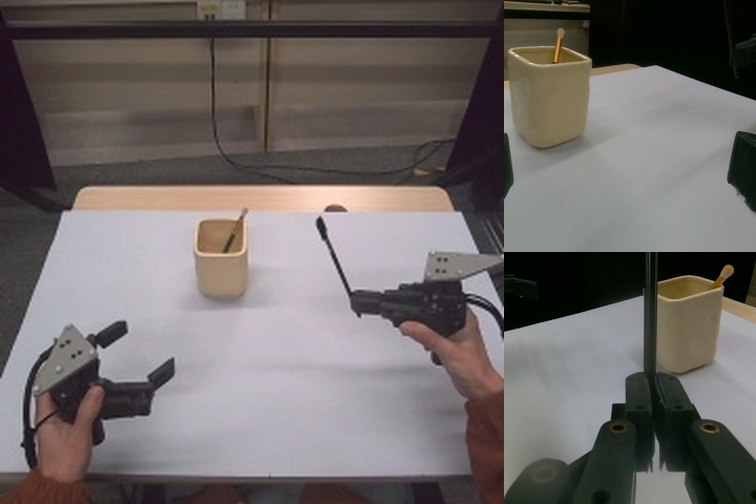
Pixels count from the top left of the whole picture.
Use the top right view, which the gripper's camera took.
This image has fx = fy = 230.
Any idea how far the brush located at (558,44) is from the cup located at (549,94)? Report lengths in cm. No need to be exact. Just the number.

10

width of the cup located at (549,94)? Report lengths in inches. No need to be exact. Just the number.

4

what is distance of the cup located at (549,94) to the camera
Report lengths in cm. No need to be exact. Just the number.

25

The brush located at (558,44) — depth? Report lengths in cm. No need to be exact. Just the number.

30

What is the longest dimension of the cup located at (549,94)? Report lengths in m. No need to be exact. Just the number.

0.14

